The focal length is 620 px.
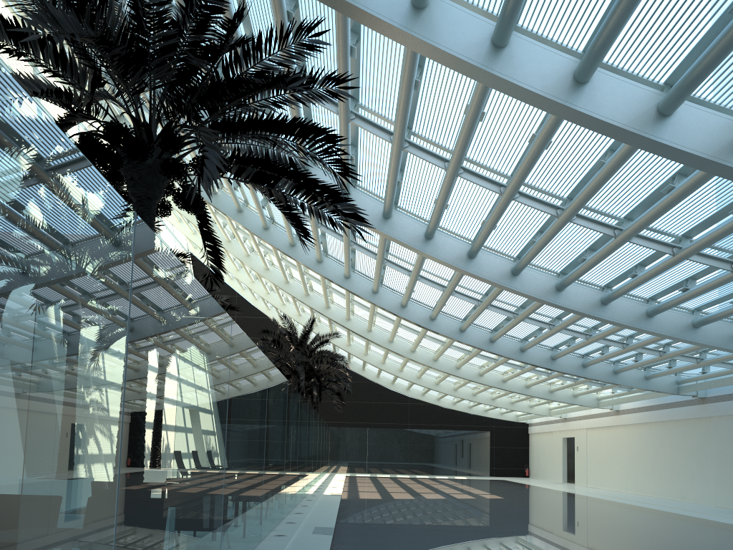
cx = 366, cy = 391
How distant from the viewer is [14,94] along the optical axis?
7.38 ft

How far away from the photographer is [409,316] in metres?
18.7

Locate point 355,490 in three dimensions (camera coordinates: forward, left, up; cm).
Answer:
(2191, 39, -347)

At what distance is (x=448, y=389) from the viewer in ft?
101

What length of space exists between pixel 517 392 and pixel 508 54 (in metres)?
19.0

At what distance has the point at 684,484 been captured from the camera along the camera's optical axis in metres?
19.9

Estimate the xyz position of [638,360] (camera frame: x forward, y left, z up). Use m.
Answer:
(17.27, -7.54, 0.85)

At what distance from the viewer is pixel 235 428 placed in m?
6.69

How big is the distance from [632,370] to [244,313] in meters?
24.7

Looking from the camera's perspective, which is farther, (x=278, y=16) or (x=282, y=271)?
(x=282, y=271)

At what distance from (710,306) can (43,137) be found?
506 inches

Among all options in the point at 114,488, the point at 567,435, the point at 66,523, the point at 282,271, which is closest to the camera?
the point at 66,523

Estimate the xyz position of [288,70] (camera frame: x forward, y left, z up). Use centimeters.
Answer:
(703, 88, 361)

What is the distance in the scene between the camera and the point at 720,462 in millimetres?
17919

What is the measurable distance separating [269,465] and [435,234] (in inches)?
239

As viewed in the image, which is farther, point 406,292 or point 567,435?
point 567,435

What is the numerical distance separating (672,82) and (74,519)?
23.5 feet

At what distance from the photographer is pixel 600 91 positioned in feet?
21.8

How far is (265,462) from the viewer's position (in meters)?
9.12

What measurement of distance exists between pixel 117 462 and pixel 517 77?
19.0 ft

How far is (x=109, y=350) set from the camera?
10.5 feet

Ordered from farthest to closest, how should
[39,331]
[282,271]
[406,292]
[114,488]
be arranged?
[282,271] → [406,292] → [114,488] → [39,331]

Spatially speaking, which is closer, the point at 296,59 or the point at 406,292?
the point at 296,59
